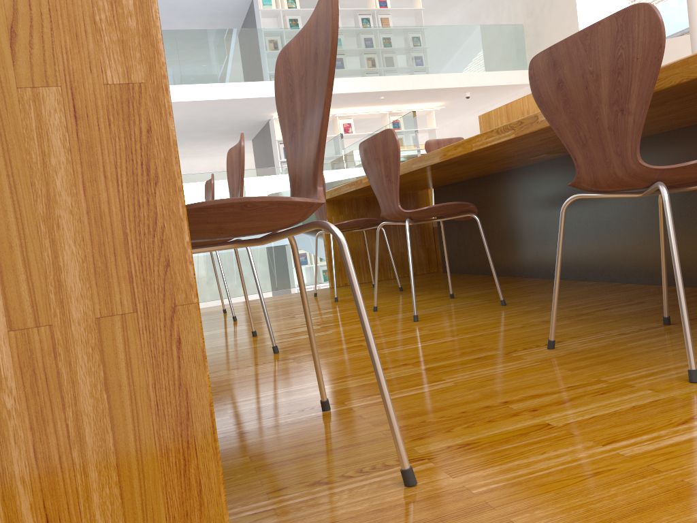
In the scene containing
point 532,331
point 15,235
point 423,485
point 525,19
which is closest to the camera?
point 15,235

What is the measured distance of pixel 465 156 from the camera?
7.08 feet

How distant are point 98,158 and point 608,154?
3.70 feet

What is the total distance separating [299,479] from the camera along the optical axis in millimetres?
868

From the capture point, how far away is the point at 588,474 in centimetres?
77

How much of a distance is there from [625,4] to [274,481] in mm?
9126

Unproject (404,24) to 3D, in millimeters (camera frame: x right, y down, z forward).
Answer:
(1131, -4780, 12163)

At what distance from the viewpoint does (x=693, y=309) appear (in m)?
1.73

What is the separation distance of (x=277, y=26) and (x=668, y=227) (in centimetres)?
976

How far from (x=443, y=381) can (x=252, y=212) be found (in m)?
0.70

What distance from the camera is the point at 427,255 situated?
4.06 metres

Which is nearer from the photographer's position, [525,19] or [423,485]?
[423,485]

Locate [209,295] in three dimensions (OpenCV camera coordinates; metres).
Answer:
(-0.83, 0.21, 3.62)

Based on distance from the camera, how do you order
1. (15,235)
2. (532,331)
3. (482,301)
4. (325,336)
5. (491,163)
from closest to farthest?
(15,235)
(532,331)
(325,336)
(482,301)
(491,163)

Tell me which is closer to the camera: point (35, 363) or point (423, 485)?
point (35, 363)

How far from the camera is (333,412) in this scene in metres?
1.17

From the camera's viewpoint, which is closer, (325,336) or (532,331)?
(532,331)

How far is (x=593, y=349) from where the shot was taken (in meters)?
1.41

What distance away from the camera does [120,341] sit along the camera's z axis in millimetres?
378

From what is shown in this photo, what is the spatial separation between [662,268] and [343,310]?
141 centimetres

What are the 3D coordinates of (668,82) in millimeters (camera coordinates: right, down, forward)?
(660, -368, 1244)

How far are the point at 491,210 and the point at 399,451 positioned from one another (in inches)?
104

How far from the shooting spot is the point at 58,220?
366 mm
